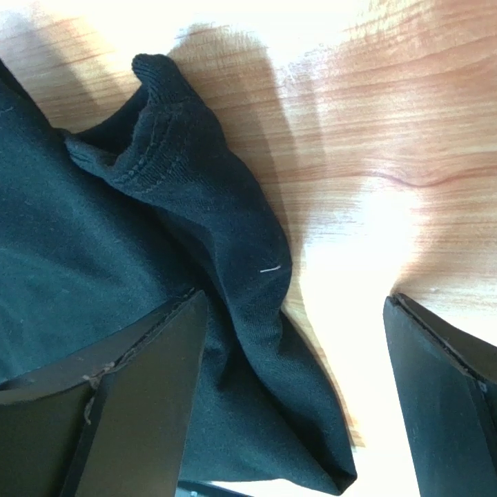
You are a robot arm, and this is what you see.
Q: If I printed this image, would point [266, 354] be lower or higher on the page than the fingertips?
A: lower
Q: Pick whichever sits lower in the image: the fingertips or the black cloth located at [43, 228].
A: the fingertips
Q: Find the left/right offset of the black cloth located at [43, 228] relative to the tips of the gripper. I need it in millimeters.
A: 89 mm to the left
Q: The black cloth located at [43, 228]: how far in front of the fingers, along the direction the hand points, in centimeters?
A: 2.2 cm
